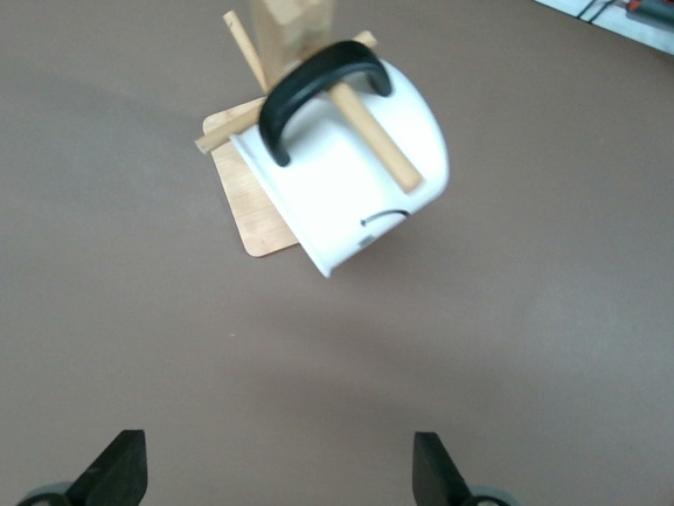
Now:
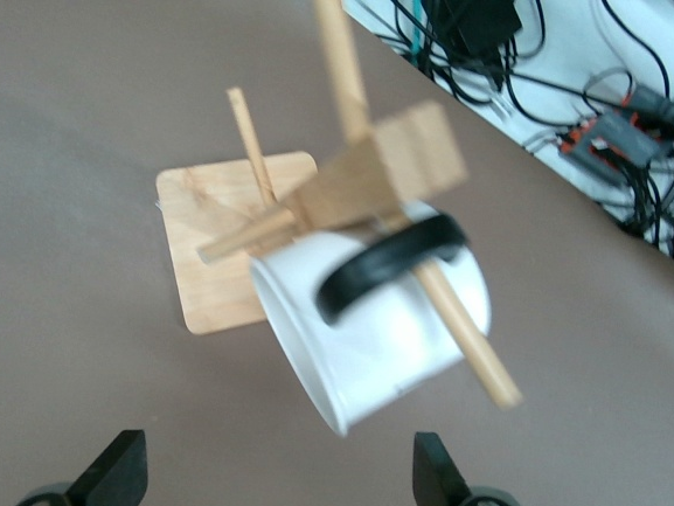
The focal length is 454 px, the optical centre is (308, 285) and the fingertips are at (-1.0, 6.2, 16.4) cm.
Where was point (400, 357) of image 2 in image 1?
[357, 193]
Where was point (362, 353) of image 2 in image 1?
[319, 190]
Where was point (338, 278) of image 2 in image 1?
[265, 112]
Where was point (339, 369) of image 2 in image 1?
[301, 207]
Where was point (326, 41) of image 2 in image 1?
out of view
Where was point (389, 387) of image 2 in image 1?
[358, 226]
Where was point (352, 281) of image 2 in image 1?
[276, 112]
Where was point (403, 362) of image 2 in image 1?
[363, 199]
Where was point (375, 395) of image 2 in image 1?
[347, 238]
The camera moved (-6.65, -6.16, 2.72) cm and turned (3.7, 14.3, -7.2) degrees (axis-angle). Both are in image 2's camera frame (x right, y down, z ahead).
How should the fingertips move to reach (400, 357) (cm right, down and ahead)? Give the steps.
In image 1: (357, 193)
Lens distortion: small
With the camera's turn undone = (357, 193) rotated by (-3.7, -14.3, 7.2) degrees = (253, 223)
Parallax in x = 253 - 400 = -147 px
Pixels from centre = 253 - 308 = -55 px
Depth = (focal length * move right - pixels from centre * move ahead) / parallax = (454 * (-6.65) - (-55) * 2.72) / (-147) = (-3019.1 - (-149.6)) / (-147) = -2869.5 / (-147) = 19.5 cm
Right of the camera = (x - centre x) * depth / focal length = (400 - 308) * 19.5 / 454 = 4.0 cm
Down from the camera = (y - centre y) * depth / focal length = (357 - 285) * 19.5 / 454 = 3.1 cm
From the fingertips = (right, down, depth) - fingertips = (4.0, 3.1, 19.5) - (-1.0, 6.2, 16.4) = (5.0, -3.1, 3.1) cm
Between the fingers? no
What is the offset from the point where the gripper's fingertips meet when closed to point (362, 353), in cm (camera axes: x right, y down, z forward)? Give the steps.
In image 1: (319, 190)
Lens distortion: small
With the camera's turn undone = (319, 190) rotated by (-3.7, -14.3, 7.2) degrees = (215, 213)
Parallax in x = 215 - 362 = -147 px
Pixels from centre = 215 - 308 = -93 px
Depth = (focal length * move right - pixels from centre * move ahead) / parallax = (454 * (-6.65) - (-93) * 2.72) / (-147) = (-3019.1 - (-252.96)) / (-147) = -2766.14 / (-147) = 18.8 cm
Right of the camera = (x - centre x) * depth / focal length = (362 - 308) * 18.8 / 454 = 2.2 cm
Down from the camera = (y - centre y) * depth / focal length = (353 - 285) * 18.8 / 454 = 2.8 cm
From the fingertips = (right, down, depth) - fingertips = (2.2, 2.8, 18.8) - (-1.0, 6.2, 16.4) = (3.2, -3.4, 2.4) cm
Between the fingers? no
